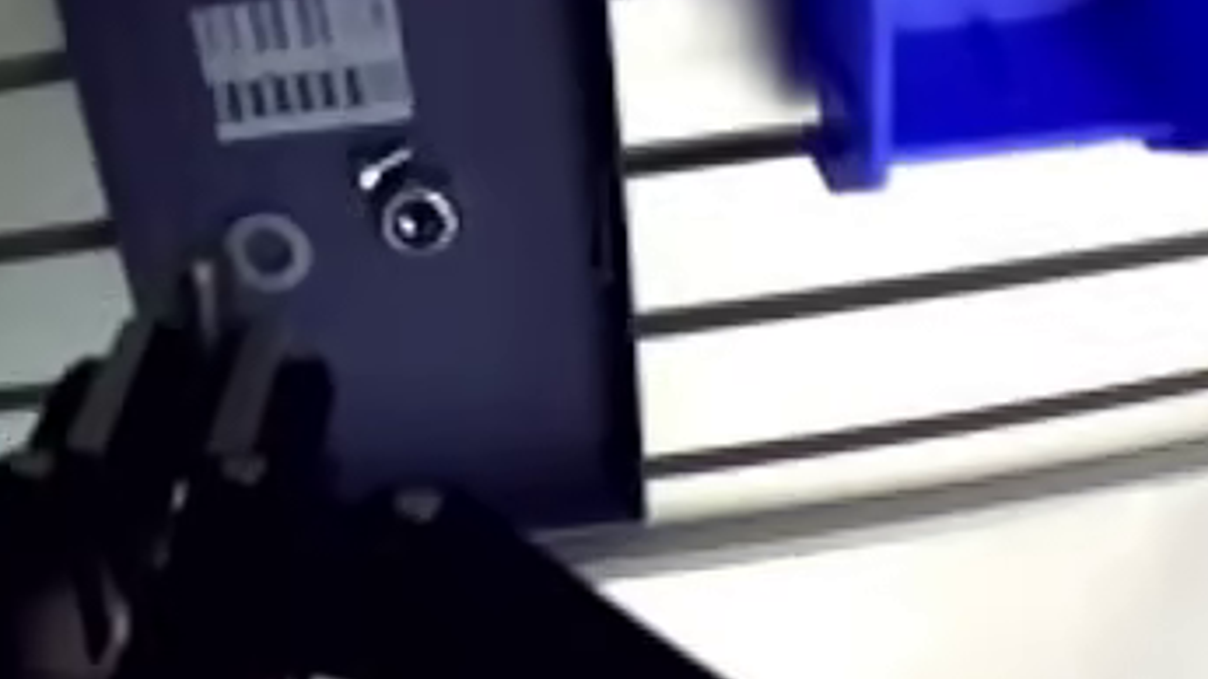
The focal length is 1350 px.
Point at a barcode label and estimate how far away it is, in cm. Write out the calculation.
Location: (299, 50)
Edges: (204, 76), (399, 51)
Apparent size = √((399 - 204)² + (76 - 51)²) = 197 px
Real size ≈ 4.9 cm
Distance from the camera = focal length × real size / apparent size = 1350 × 4.9 / 197 = 33.6 cm
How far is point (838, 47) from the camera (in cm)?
28.5
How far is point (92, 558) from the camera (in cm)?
13.1
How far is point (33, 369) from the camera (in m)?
0.383
